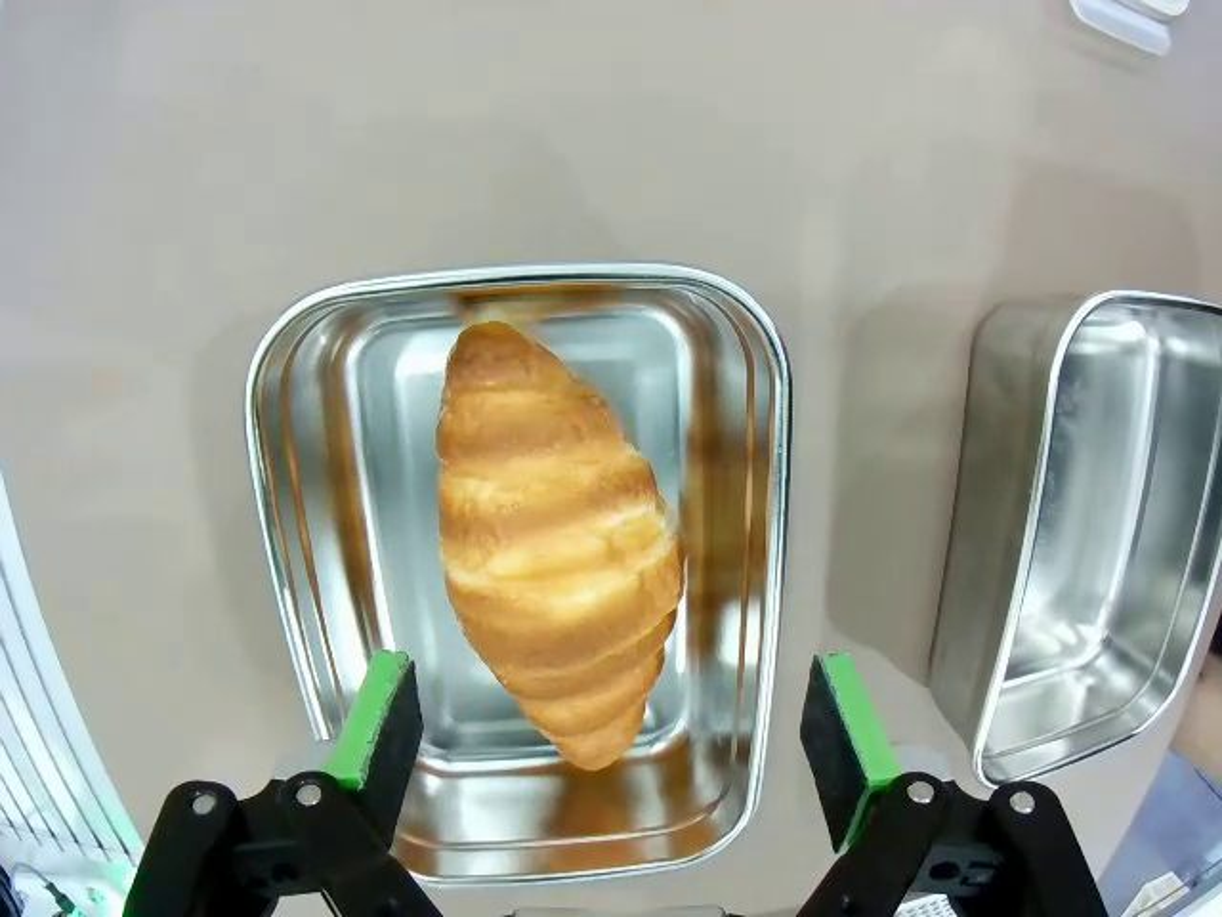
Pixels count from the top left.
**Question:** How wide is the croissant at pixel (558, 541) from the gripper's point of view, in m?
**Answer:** Maybe 0.065 m.

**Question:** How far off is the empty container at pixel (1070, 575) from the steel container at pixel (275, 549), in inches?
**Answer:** roughly 12.0 in

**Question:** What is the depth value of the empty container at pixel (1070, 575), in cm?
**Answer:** About 26.0 cm from the camera.

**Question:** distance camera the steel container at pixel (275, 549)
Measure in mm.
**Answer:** Roughly 155 mm.

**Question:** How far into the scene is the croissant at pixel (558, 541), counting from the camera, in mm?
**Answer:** 175 mm.

